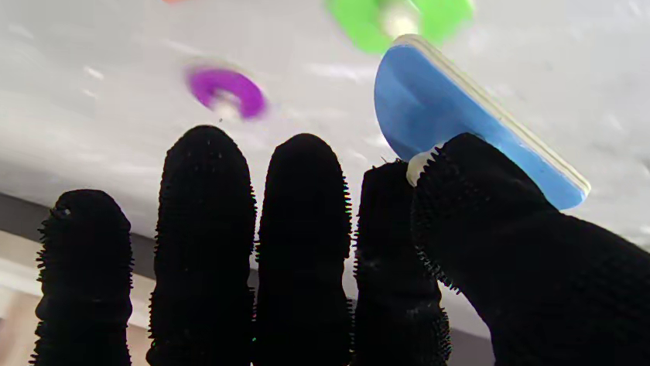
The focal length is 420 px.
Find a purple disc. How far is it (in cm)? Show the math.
Position in the image: (209, 80)
Edge pixels: (188, 79), (264, 102)
Size in pixels = sqrt((264 - 188)^2 + (102 - 79)^2) = 79 px
True size: about 4.1 cm
Distance = focal length * true size / size in pixels = 420 * 4.1 / 79 = 21.8 cm
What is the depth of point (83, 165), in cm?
37.8
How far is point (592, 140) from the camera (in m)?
0.190
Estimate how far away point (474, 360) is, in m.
0.622
